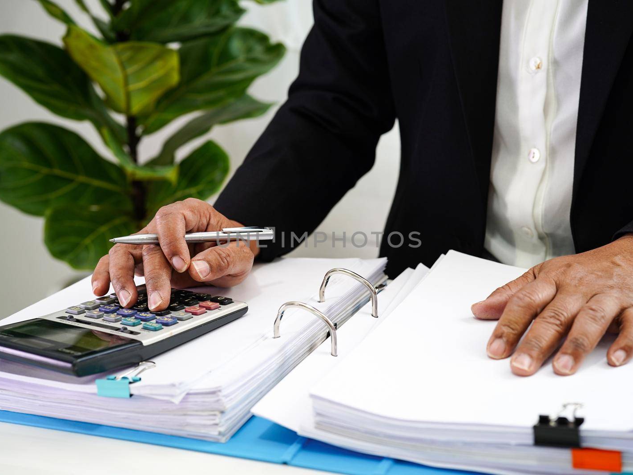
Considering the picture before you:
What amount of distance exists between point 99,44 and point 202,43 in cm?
29

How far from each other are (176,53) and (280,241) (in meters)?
0.67

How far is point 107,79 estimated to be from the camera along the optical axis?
4.54 ft

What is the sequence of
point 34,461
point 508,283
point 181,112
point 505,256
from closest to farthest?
point 34,461
point 508,283
point 505,256
point 181,112

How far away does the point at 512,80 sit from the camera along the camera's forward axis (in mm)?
842

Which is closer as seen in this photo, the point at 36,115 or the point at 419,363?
the point at 419,363

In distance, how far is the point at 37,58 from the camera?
57.0 inches

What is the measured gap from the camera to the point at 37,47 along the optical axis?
145 centimetres

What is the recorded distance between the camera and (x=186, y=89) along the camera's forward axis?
5.00 feet

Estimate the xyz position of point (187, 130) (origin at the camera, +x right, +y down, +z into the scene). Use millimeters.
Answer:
(-333, -275, 1533)

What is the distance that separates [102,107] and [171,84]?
0.24 metres

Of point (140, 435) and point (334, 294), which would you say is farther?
point (334, 294)

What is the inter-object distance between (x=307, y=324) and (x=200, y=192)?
1.02m

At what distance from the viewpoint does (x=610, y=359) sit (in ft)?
1.57

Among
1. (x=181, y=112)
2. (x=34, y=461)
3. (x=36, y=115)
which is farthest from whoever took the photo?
(x=36, y=115)

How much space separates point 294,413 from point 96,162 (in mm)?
1249

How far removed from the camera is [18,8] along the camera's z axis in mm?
1903

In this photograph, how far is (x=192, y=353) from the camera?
1.77 feet

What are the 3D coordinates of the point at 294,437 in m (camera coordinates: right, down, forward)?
(-0.02, 0.16, 0.47)

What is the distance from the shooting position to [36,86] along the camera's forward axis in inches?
57.0

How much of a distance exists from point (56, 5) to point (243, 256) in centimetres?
101

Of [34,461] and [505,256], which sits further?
[505,256]

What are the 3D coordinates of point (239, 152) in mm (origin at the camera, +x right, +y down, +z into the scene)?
(-236, -258, 1815)
